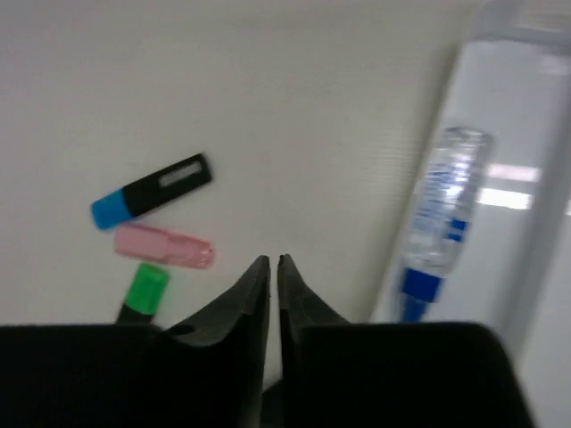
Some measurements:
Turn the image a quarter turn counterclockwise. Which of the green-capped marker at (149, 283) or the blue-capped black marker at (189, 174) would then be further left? the blue-capped black marker
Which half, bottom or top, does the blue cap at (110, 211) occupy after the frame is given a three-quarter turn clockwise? bottom
